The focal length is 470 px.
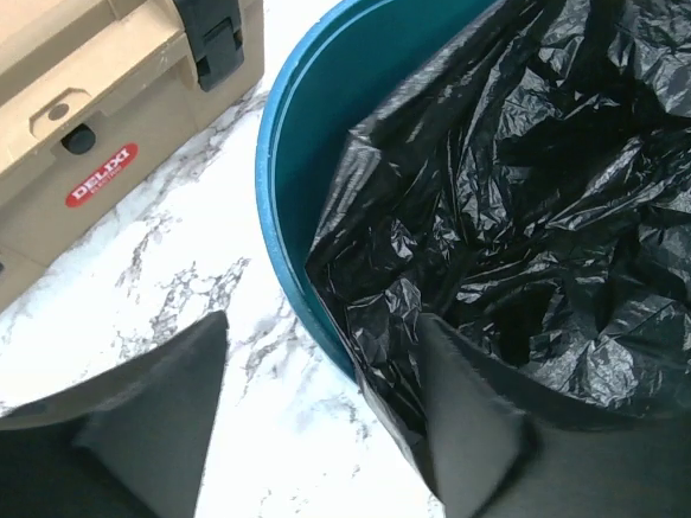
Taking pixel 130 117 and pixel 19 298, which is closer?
pixel 130 117

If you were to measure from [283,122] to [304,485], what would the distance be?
335 mm

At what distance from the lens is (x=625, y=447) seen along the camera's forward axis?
0.044m

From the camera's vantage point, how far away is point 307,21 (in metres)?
0.556

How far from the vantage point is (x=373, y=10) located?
238 millimetres

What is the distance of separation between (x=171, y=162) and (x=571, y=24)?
39.8 cm

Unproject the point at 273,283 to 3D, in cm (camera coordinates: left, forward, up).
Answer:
(7.2, 46.4, -2.5)

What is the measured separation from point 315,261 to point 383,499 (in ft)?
1.089

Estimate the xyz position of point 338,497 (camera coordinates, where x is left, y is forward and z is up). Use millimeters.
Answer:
(7, 415, -216)

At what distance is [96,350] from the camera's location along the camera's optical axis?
43.0 centimetres

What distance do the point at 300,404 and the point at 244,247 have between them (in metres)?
0.165

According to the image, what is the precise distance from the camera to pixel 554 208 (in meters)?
0.231

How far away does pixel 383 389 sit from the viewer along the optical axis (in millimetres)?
171

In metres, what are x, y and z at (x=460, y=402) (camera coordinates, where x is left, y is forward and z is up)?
(-0.024, 0.097, -0.030)

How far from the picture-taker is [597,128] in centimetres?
23.0

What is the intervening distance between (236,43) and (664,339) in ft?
1.206

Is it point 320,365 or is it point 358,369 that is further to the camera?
point 320,365

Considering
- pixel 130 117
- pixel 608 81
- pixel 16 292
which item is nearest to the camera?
pixel 608 81

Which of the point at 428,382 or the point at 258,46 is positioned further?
the point at 258,46

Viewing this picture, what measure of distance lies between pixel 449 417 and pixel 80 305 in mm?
433

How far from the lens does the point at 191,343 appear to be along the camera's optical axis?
11.5 centimetres

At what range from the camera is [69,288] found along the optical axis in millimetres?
443

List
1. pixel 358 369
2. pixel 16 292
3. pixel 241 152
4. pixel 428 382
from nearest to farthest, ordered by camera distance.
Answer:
pixel 428 382 < pixel 358 369 < pixel 16 292 < pixel 241 152
